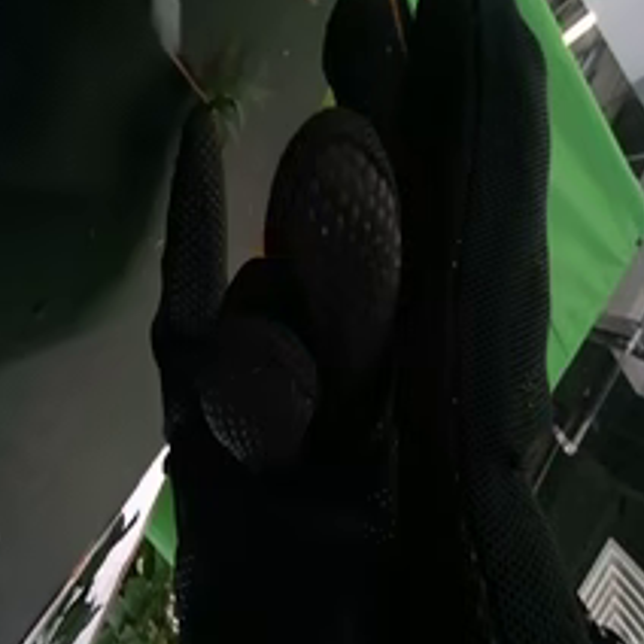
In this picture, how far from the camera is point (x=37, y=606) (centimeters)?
That's 19.8 cm.
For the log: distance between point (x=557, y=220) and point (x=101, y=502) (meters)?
approx 1.434 m
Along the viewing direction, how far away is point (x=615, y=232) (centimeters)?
Depth: 124.8 cm.
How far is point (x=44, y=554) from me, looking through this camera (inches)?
The depth is 7.0 in.
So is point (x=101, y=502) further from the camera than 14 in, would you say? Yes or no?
No.
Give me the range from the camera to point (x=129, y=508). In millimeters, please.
That's 304 mm.
